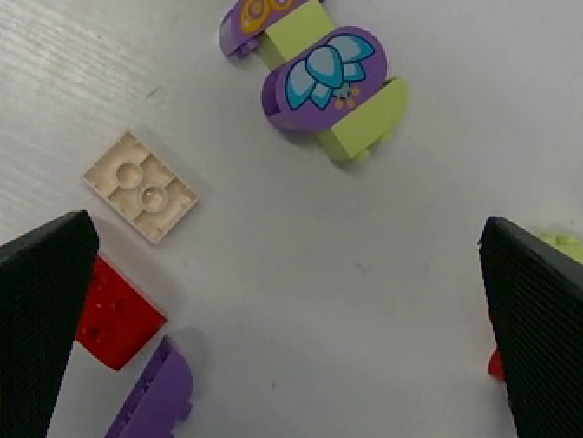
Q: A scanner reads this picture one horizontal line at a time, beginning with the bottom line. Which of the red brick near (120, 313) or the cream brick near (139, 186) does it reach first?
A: The red brick
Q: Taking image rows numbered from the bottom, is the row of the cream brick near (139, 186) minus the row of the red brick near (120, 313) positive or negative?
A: Positive
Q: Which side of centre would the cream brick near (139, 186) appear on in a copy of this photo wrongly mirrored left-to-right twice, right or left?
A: Left
